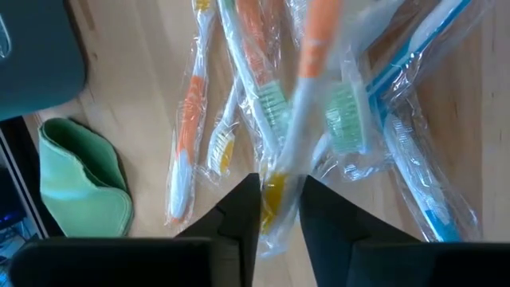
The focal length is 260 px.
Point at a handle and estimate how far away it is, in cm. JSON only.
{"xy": [319, 32], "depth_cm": 9.3}
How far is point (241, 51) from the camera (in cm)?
11.4
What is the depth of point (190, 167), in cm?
18.2
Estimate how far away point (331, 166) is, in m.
0.14
